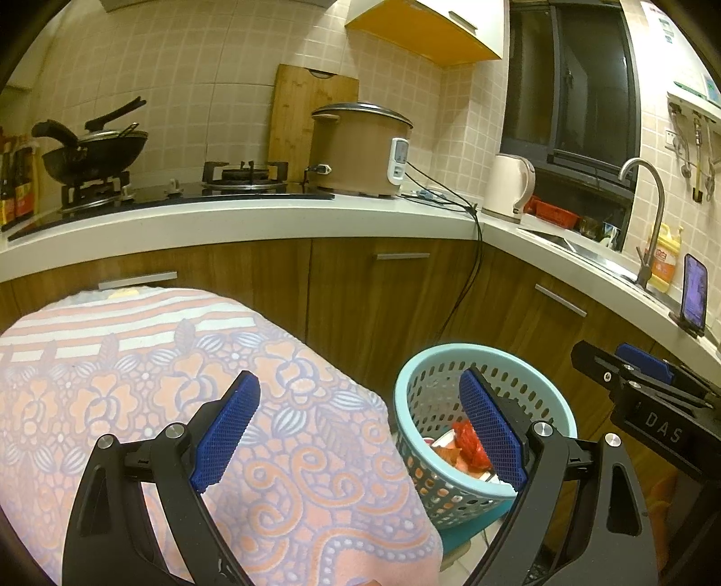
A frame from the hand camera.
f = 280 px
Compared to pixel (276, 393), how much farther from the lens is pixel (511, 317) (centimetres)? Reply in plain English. Looks like 38.9cm.
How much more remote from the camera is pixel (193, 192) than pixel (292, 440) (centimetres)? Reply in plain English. Estimated 25.0cm.
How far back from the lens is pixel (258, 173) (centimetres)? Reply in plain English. Roughly 59.9cm.
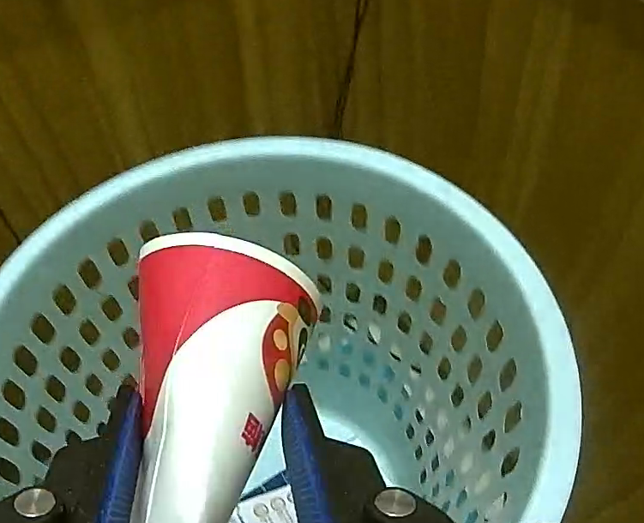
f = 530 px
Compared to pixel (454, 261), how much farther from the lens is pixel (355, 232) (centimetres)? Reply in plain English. Looks like 4.0cm.
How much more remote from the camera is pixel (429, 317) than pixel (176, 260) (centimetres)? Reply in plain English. Estimated 17.1cm.
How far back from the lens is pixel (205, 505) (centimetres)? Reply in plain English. Roughly 9.0cm.
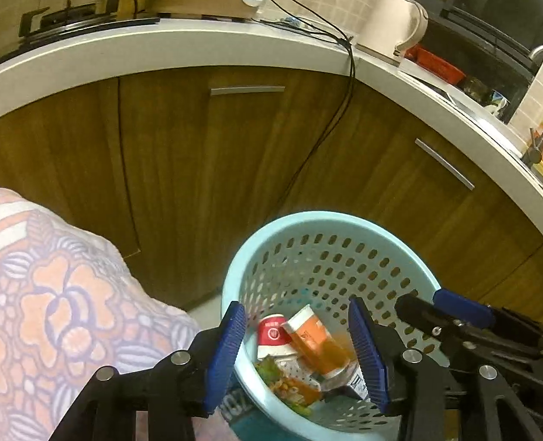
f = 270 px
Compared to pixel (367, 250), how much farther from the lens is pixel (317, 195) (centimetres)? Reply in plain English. Looks like 34.5cm.
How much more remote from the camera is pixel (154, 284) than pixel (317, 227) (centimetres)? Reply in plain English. Estimated 25.6cm.
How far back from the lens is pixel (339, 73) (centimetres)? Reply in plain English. Roughly 45.4cm.
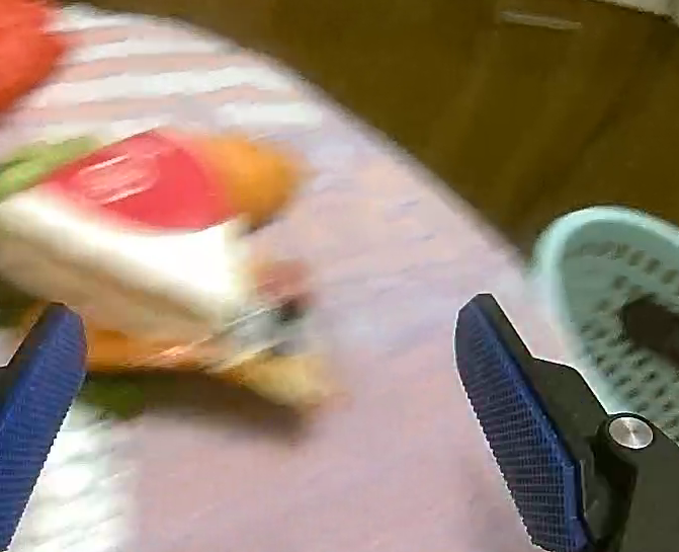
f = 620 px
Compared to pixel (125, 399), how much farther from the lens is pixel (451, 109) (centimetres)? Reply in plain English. Looks like 43.9cm.
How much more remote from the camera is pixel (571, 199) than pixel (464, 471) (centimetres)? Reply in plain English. Estimated 64.5cm.
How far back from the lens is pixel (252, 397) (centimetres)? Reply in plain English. Roughly 23.4cm.
